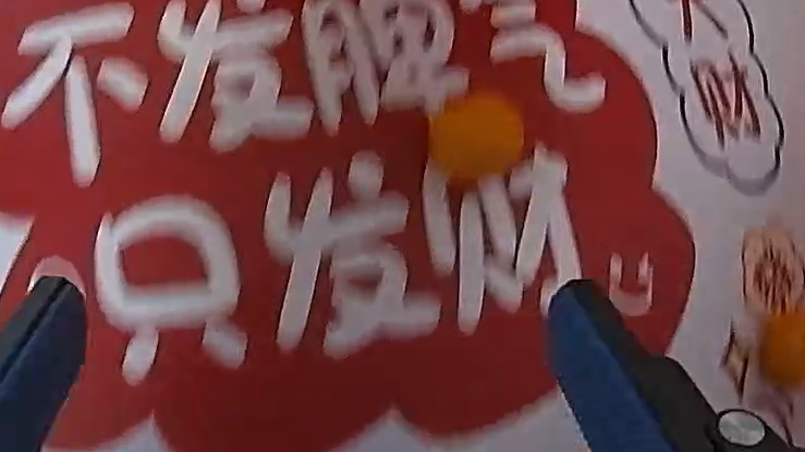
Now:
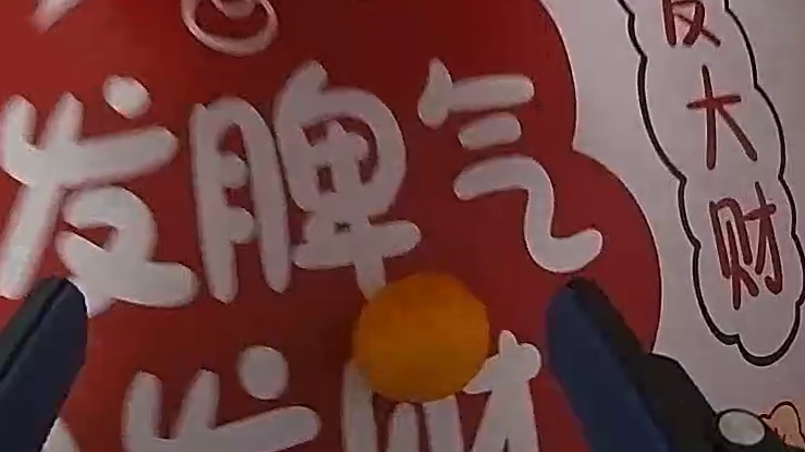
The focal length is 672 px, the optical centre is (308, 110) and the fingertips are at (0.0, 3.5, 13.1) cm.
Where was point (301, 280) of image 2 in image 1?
[386, 111]
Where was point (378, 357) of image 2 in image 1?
[448, 150]
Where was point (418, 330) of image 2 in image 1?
[472, 120]
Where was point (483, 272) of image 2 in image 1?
[517, 108]
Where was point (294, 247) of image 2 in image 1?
[381, 89]
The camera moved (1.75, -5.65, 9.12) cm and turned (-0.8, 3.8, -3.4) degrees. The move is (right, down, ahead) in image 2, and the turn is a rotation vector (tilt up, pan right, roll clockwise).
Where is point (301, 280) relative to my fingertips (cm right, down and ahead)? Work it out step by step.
Same point in image 1: (386, 111)
Lens distortion: small
Without the rotation = (386, 111) rotated by (0.8, -3.8, 3.4) degrees = (341, 105)
Disparity in y = 105 - 280 = -175 px
Pixels from centre = 105 - 110 = -5 px
Depth = (focal length * move down - pixels from centre * move ahead) / disparity = (672 * (-5.65) - (-5) * 9.12) / (-175) = (-3796.8 - (-45.6)) / (-175) = -3751.2 / (-175) = 21.4 cm
Right of the camera = (x - centre x) * depth / focal length = (301 - 308) * 21.4 / 672 = -0.2 cm
Down from the camera = (y - centre y) * depth / focal length = (280 - 110) * 21.4 / 672 = 5.4 cm
From the fingertips = (right, down, depth) - fingertips = (-0.2, 5.4, 21.4) - (0.0, 3.5, 13.1) = (-0.2, 1.9, 8.3) cm
Between the fingers? no
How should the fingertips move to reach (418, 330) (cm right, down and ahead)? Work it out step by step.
Same point in image 1: (472, 120)
Lens distortion: small
Without the rotation = (472, 120) rotated by (0.8, -3.8, 3.4) degrees = (425, 119)
Disparity in y = 119 - 330 = -211 px
Pixels from centre = 119 - 110 = 9 px
Depth = (focal length * move down - pixels from centre * move ahead) / disparity = (672 * (-5.65) - 9 * 9.12) / (-211) = (-3796.8 - 82.08) / (-211) = -3878.88 / (-211) = 18.4 cm
Right of the camera ≈ 3.2 cm
Down from the camera ≈ 6.3 cm
From the fingertips = (right, down, depth) - fingertips = (3.2, 6.3, 18.4) - (0.0, 3.5, 13.1) = (3.2, 2.8, 5.3) cm
Between the fingers? no
